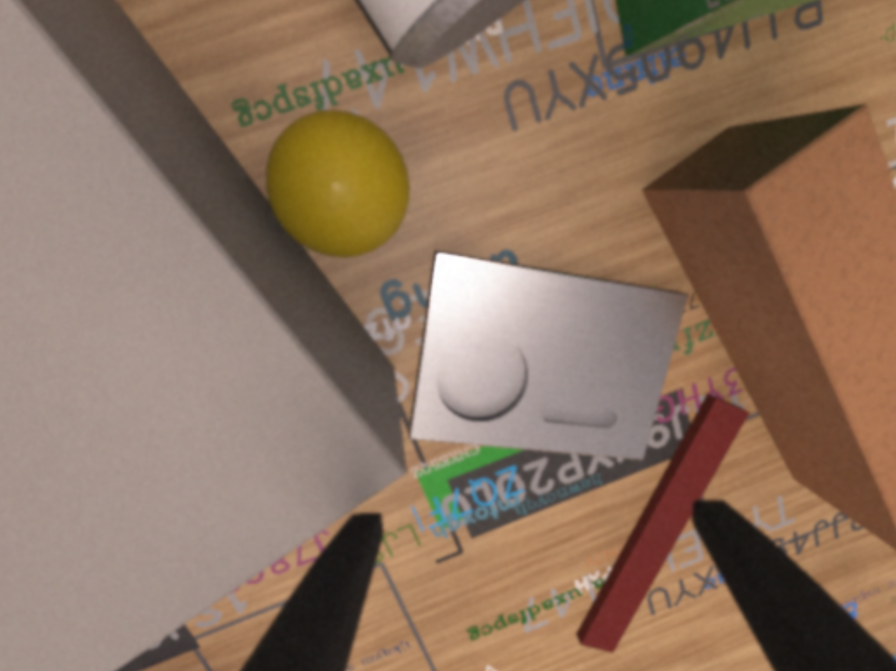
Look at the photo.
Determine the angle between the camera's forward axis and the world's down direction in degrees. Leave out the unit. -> 15
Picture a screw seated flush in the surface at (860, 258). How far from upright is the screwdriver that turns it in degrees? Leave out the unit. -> 0
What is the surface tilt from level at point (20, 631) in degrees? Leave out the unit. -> 0
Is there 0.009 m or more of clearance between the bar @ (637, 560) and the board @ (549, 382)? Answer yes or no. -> Yes.
